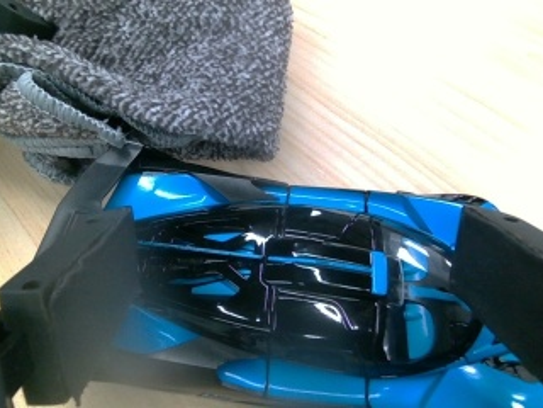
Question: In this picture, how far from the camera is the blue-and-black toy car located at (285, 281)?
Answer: The blue-and-black toy car located at (285, 281) lies at roughly 0.091 m from the camera.

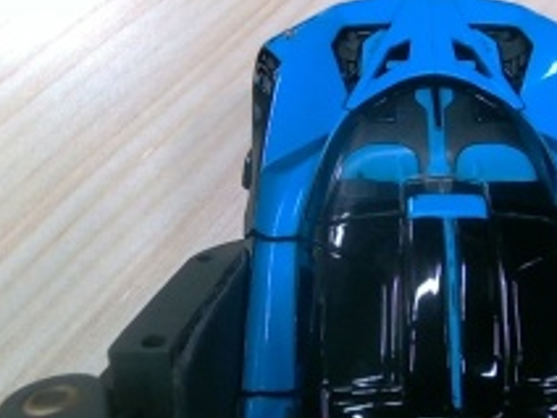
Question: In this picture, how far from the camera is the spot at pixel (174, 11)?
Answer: The spot at pixel (174, 11) lies at roughly 0.173 m from the camera.

